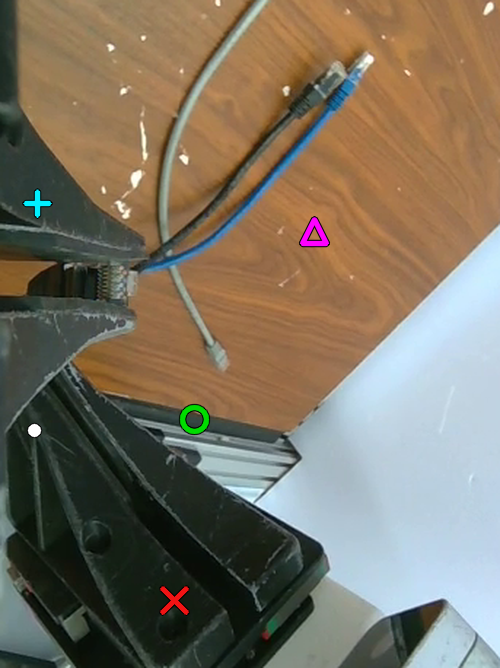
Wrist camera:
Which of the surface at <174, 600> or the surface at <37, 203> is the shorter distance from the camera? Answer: surface at <37, 203>
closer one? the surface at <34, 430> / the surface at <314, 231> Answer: surface at <34, 430>
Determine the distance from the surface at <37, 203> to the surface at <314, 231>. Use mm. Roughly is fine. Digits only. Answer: 432
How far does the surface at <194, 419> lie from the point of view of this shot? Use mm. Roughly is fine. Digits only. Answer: 607
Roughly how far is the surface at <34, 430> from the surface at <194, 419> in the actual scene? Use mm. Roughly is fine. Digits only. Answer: 436
